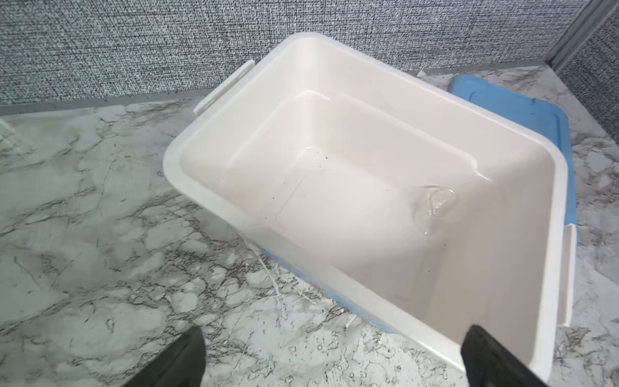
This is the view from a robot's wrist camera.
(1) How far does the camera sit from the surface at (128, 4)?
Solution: Approx. 42.1cm
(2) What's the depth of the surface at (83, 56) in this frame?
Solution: Approx. 47.0cm
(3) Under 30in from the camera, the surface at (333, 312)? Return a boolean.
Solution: True
